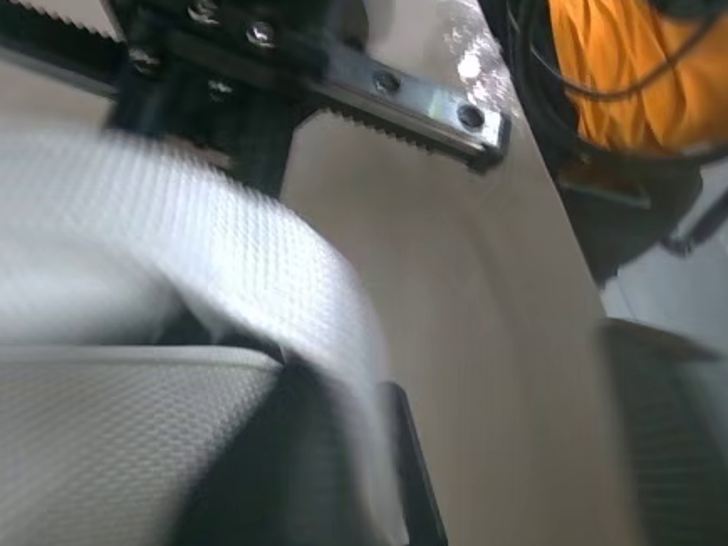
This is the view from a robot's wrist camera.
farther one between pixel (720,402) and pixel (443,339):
Pixel (443,339)
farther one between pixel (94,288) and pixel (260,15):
Pixel (260,15)
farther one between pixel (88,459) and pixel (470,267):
Pixel (470,267)
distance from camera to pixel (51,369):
8.8 cm
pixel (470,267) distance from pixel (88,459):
15.2 cm
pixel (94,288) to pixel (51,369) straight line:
1.3 cm
